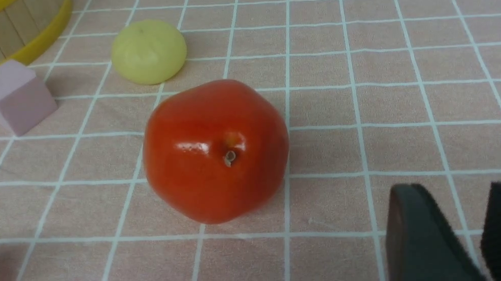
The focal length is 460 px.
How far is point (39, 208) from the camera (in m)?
0.284
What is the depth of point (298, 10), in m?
0.416
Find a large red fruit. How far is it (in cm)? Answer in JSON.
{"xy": [215, 151], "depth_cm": 21.7}
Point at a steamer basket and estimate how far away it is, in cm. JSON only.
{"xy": [3, 15], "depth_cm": 35.6}
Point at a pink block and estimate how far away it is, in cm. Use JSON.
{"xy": [12, 94], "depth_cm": 30.8}
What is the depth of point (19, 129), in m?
0.324
